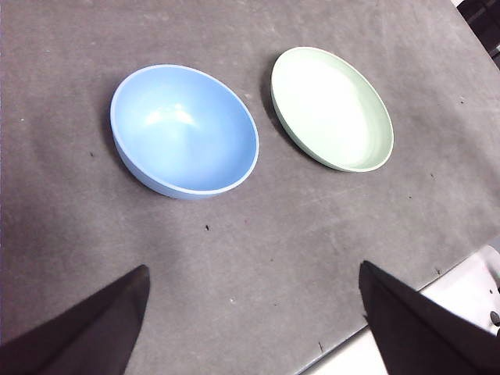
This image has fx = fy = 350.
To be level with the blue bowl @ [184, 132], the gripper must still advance 264 mm.
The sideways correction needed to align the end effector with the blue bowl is 76 mm to the left.
